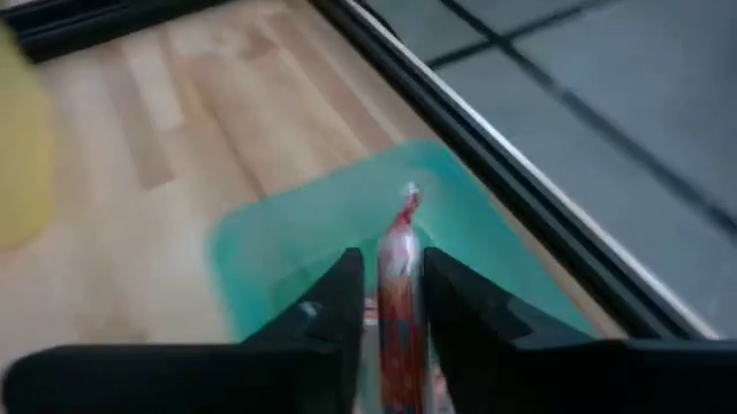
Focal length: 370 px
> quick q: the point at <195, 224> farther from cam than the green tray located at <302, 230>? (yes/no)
yes
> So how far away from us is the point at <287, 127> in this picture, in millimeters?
296 mm or so.
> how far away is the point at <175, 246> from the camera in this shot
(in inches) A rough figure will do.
It's 9 in away.
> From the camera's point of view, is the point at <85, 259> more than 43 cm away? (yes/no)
no
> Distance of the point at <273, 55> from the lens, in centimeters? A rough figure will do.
Maybe 35 cm.
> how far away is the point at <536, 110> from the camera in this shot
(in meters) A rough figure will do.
Looks like 1.48 m.
